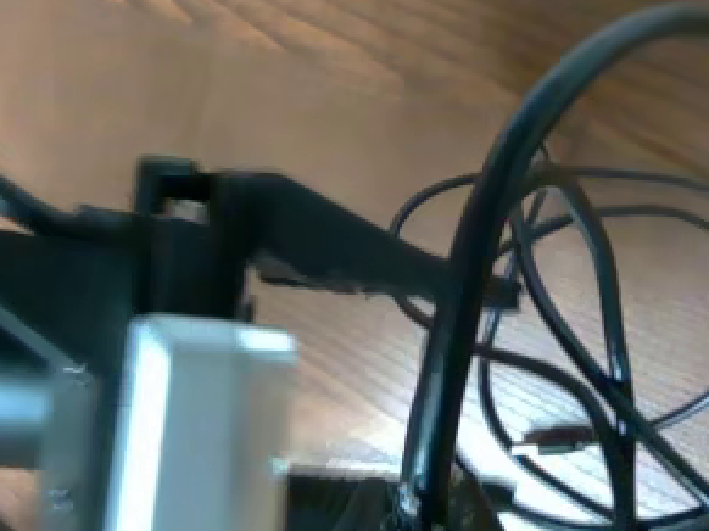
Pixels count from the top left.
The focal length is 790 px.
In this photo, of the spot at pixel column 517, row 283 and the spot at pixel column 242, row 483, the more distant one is the spot at pixel column 517, row 283.
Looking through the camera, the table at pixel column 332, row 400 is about 452 mm away.
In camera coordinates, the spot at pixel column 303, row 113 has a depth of 470 mm.
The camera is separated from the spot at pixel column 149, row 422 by 117 mm.
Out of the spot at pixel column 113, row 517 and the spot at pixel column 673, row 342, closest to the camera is the spot at pixel column 113, row 517.
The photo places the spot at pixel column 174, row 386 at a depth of 118 mm.
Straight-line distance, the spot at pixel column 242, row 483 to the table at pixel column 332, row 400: 331 mm.
